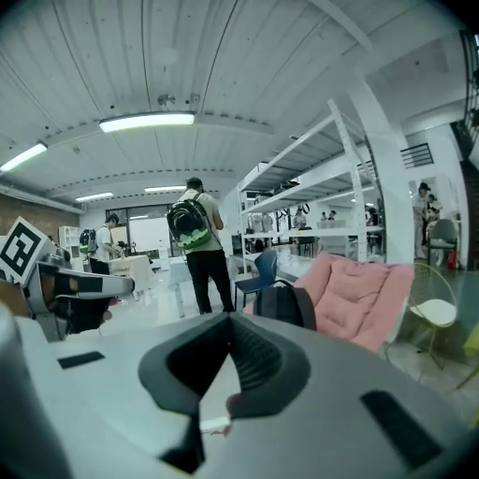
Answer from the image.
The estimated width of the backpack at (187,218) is 329 mm.
